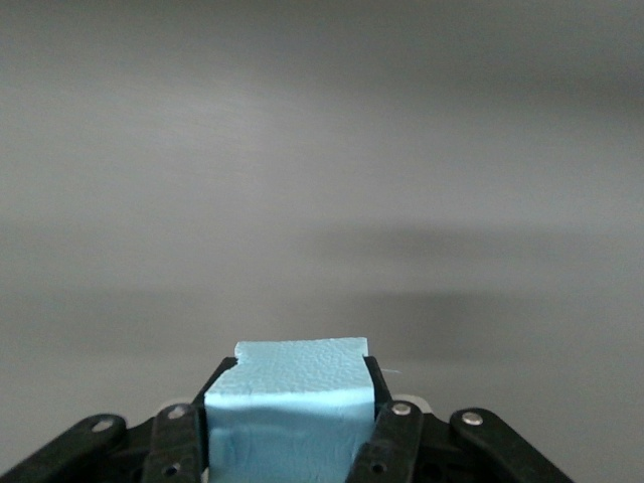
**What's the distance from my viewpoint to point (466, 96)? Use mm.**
I'd say 348 mm.

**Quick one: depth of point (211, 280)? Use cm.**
The depth is 38.4 cm.

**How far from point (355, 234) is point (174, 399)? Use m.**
Approximately 0.259 m.

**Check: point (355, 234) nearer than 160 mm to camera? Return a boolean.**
False

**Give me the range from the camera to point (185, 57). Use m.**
It's roughly 0.345 m from the lens.

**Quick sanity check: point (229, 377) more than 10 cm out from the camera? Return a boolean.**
True

